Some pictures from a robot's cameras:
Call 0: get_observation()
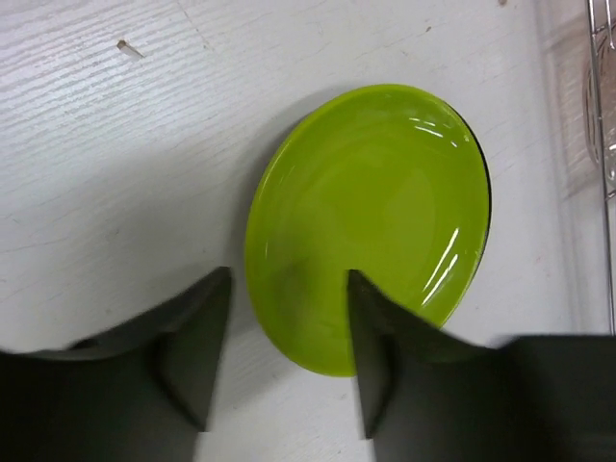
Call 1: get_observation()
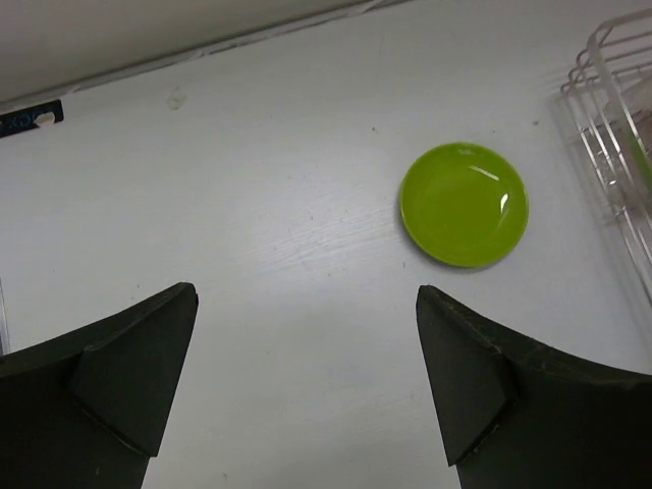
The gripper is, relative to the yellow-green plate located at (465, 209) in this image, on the left.
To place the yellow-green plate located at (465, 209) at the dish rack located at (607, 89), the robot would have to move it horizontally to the right in the image.
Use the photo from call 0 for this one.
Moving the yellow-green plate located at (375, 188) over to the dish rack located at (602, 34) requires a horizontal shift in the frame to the right.
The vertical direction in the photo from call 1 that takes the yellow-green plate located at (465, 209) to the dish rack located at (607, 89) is up.
